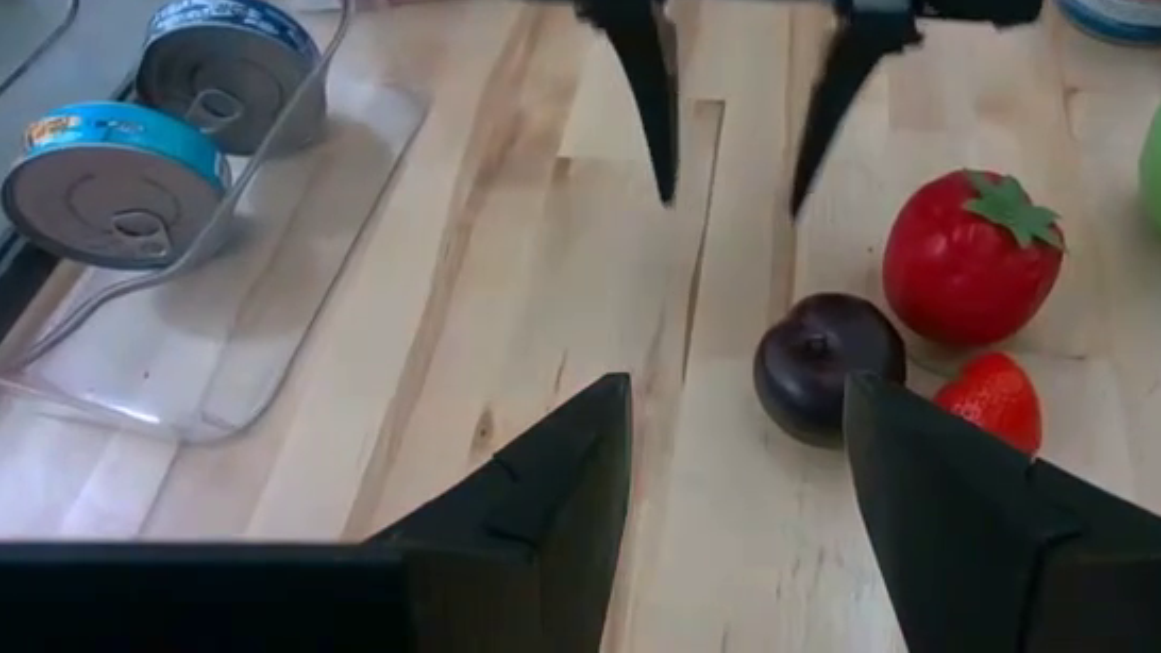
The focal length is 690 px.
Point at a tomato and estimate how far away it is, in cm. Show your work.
Pixel: (974, 241)
Edges: (930, 339), (1011, 177)
Span in the image = √((1011 - 930)² + (339 - 177)²) = 181 px
True span ≈ 7.0 cm
Distance = focal length · true span / span in the image = 690 · 7.0 / 181 = 26.7 cm
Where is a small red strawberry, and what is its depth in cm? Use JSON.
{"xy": [987, 396], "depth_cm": 24.9}
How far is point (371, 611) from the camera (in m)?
0.036
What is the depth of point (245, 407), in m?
0.318
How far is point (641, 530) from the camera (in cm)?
26.8
